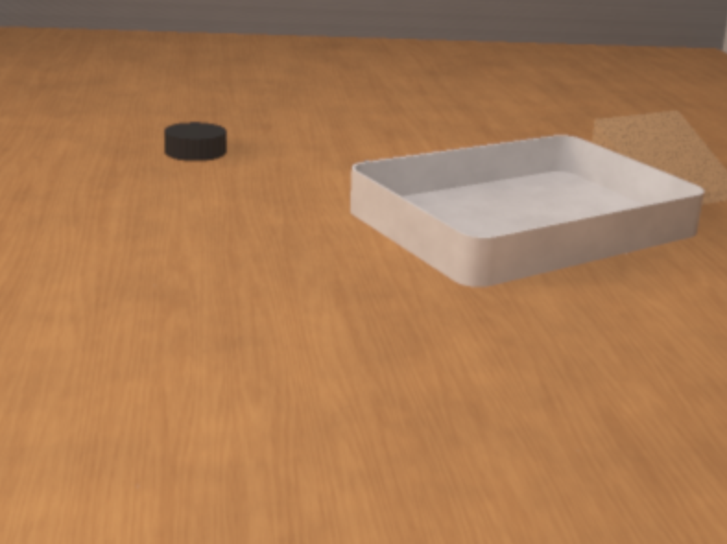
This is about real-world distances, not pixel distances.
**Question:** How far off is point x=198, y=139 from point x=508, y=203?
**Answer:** approx. 300 millimetres

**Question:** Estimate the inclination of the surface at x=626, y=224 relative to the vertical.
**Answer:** approx. 0 deg

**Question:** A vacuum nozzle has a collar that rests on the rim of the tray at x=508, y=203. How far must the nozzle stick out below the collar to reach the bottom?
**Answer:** approx. 37 millimetres

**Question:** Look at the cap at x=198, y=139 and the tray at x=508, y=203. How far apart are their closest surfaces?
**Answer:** approx. 174 millimetres

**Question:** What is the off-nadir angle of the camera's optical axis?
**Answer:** approx. 66 deg

